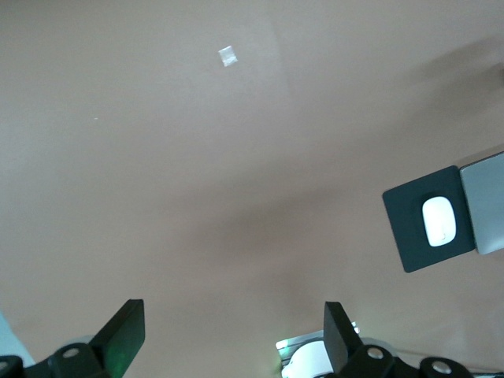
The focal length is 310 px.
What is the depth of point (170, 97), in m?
0.577
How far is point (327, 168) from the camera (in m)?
0.620
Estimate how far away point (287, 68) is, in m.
0.566
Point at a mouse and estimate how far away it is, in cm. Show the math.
Position in the image: (439, 224)
Endpoints: (424, 224), (454, 217)
Apparent span = √((454 − 424)² + (224 − 217)²) = 31 px
True span ≈ 6.3 cm
Depth = focal length × true span ÷ apparent span = 310 × 6.3 ÷ 31 = 63.0 cm
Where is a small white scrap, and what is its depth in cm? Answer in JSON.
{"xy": [228, 57], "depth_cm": 56.0}
